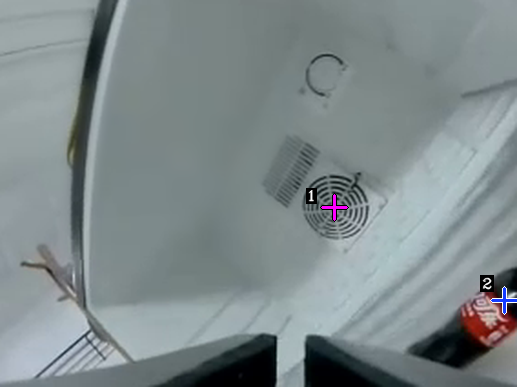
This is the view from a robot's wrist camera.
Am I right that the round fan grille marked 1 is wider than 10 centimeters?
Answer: Nope
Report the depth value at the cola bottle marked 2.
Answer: 23.1 centimeters
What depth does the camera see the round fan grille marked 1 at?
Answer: 32.7 centimeters
